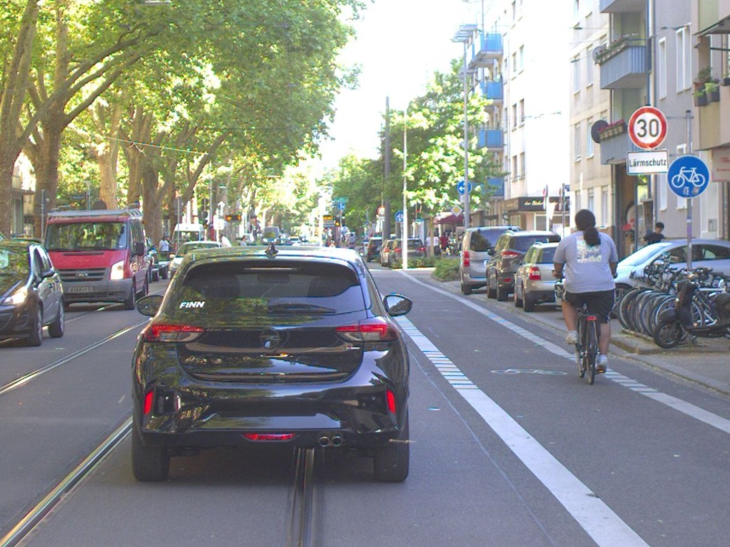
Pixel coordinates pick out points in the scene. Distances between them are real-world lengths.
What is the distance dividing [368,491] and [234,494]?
81cm

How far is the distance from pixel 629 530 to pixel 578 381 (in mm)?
11412

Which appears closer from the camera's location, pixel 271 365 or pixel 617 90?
pixel 271 365

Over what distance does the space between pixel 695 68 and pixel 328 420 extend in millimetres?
49866

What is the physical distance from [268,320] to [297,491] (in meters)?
1.06

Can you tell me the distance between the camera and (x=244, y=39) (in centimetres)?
7338

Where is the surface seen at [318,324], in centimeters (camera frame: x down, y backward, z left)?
(29, -1200, 27)

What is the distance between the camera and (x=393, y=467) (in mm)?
12491

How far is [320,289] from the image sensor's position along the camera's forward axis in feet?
40.6

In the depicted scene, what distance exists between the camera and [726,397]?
20546mm

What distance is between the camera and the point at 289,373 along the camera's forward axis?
1202 centimetres

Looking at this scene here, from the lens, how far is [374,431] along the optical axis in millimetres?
11987

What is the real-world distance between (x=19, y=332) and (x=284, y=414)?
17261 mm

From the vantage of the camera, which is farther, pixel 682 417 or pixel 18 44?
pixel 18 44

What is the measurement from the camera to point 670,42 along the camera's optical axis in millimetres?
66720

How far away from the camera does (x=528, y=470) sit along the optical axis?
13.9 metres

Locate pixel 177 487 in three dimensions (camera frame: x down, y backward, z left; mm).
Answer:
(1254, -12317, 1108)

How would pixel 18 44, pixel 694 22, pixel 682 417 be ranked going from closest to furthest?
1. pixel 682 417
2. pixel 694 22
3. pixel 18 44

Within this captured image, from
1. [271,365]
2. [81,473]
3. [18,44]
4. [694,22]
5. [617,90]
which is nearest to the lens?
[271,365]

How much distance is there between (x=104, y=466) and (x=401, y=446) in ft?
8.61

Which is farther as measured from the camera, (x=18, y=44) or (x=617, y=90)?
(x=617, y=90)

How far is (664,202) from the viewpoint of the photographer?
66779mm

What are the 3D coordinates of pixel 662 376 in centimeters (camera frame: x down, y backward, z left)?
(117, -2379, -339)
